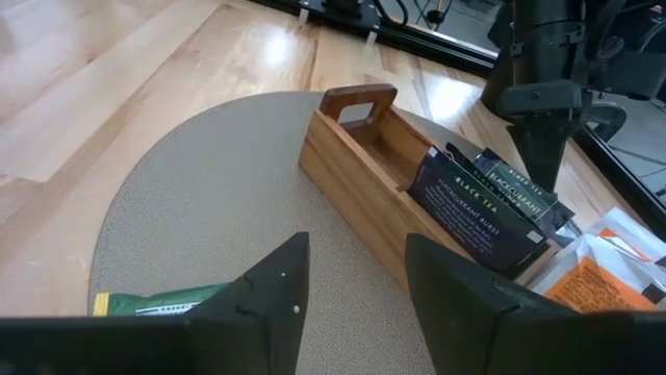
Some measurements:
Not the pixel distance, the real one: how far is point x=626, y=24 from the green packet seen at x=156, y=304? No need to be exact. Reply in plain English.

Best guess: 373 millimeters.

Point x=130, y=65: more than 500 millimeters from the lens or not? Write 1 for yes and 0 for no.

0

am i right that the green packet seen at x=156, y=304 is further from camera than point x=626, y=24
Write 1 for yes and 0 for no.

0

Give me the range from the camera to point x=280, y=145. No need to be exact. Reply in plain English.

Estimated at 271 millimeters.

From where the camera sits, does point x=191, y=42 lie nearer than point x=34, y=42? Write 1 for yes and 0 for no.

0

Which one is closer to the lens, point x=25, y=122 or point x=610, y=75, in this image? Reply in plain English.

Point x=25, y=122 is closer to the camera.

